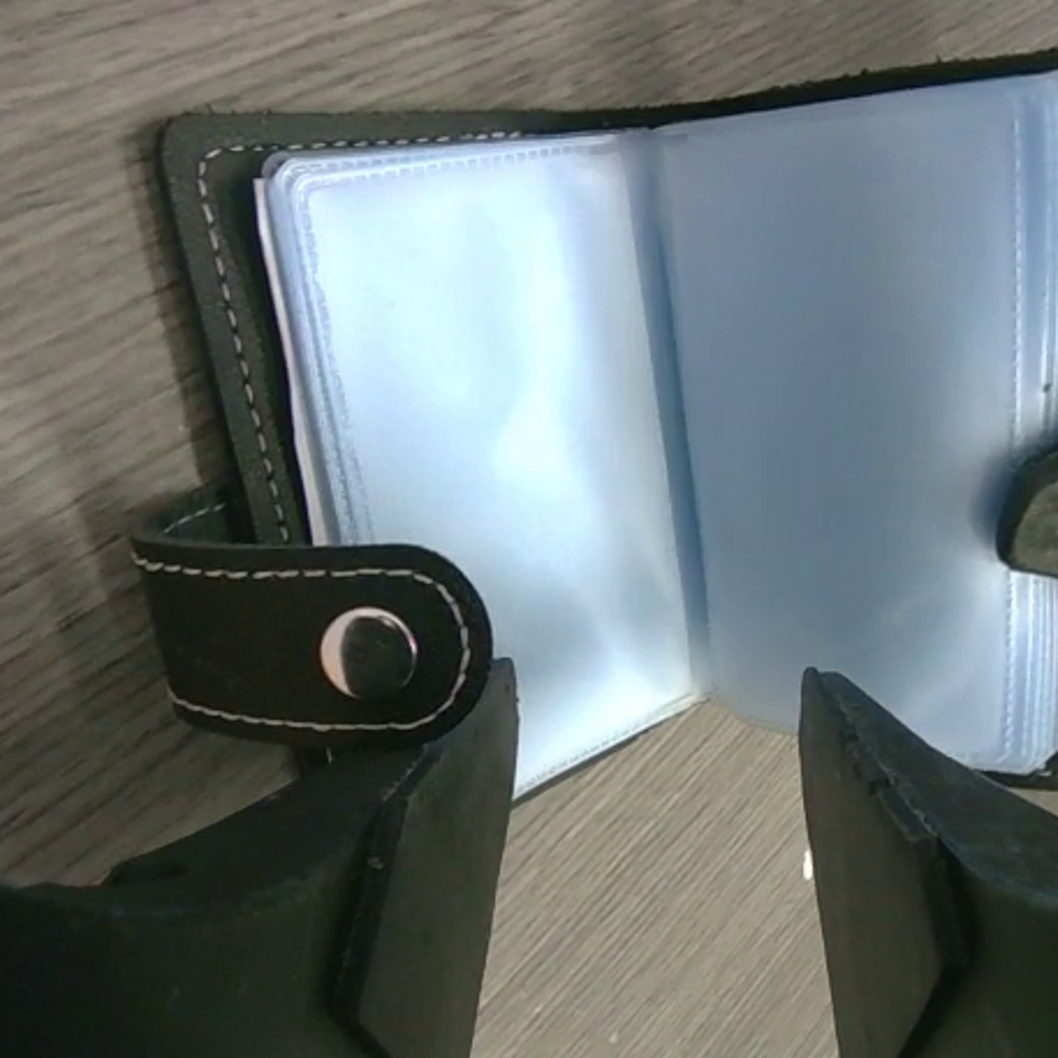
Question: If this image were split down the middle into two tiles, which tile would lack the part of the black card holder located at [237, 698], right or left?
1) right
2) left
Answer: 1

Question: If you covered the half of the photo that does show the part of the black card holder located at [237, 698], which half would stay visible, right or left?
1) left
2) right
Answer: 2

